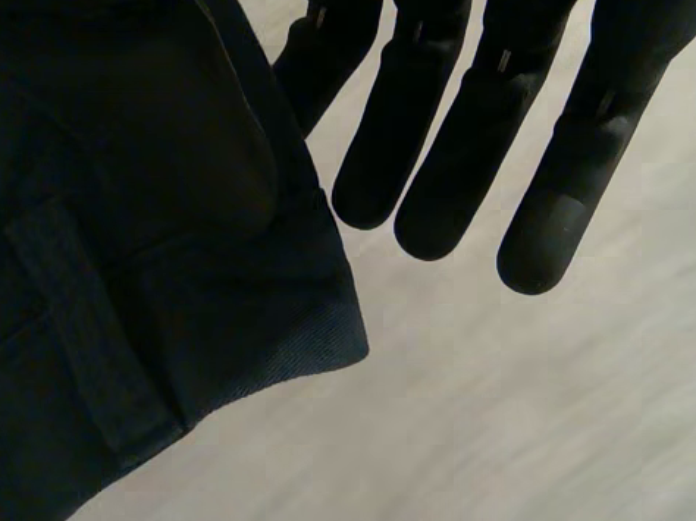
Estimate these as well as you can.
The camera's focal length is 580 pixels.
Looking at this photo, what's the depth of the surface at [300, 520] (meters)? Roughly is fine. Around 0.47 m.
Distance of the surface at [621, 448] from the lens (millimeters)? Around 494 mm.
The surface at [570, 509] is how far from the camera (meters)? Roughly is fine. Around 0.49 m.
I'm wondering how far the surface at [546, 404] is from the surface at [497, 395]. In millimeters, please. Around 45 mm.
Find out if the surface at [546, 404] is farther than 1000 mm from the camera No.
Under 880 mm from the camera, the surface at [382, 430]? Yes.
